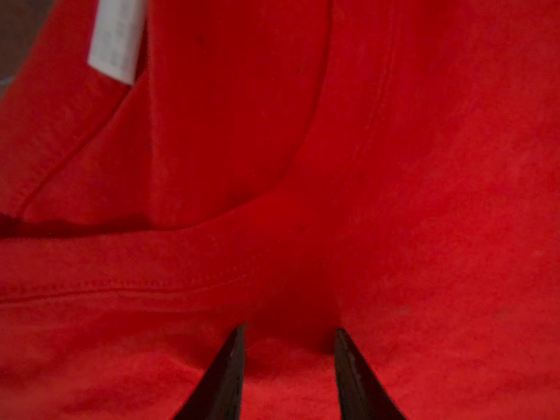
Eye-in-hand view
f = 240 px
**Question:** To reach the small white label, what x, y, z offset in centimeters should be added to the fingertip position? Axes are the camera's: x right, y forward, z up.
**Answer:** [-4.5, -3.0, 10.0]

